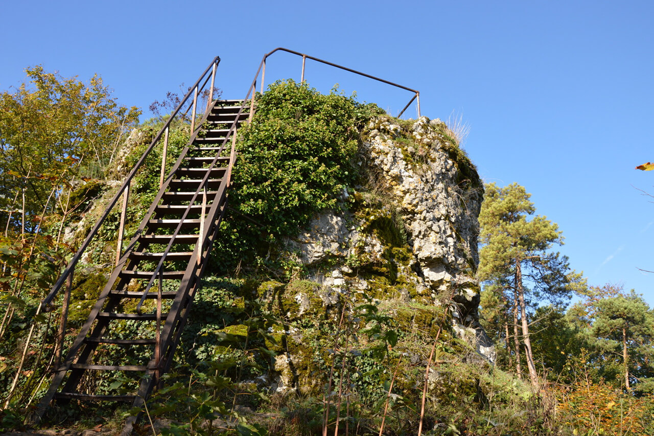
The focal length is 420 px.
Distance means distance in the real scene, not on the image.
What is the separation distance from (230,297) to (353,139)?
5318 mm

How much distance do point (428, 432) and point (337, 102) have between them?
7.96 metres

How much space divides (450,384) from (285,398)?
237 cm

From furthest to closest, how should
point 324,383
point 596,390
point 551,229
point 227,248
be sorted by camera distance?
point 551,229 > point 596,390 > point 227,248 > point 324,383

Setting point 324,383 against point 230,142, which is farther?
point 230,142

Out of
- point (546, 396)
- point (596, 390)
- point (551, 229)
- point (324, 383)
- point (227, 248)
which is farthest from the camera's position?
point (551, 229)

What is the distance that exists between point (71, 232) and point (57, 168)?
3.83 meters

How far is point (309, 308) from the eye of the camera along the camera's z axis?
21.5 ft

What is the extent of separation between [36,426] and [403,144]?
8.82 m

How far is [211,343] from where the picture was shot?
574cm

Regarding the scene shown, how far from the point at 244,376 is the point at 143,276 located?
1880 millimetres

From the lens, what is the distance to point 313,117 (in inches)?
380

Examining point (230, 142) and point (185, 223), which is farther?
point (230, 142)

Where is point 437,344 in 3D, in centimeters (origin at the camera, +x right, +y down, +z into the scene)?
(182, 207, 688)

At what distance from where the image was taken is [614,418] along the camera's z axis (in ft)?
15.9

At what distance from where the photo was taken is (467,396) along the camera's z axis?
5.86 meters

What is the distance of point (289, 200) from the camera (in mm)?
8180

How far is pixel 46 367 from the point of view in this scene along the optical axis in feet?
15.9

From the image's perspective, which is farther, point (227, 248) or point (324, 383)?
point (227, 248)

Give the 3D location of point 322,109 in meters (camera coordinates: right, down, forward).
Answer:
(-0.12, -2.60, 10.00)

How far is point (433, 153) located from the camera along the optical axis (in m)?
10.6

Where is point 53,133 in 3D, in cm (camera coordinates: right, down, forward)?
(-1092, -339, 1673)

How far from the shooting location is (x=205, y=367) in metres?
5.52
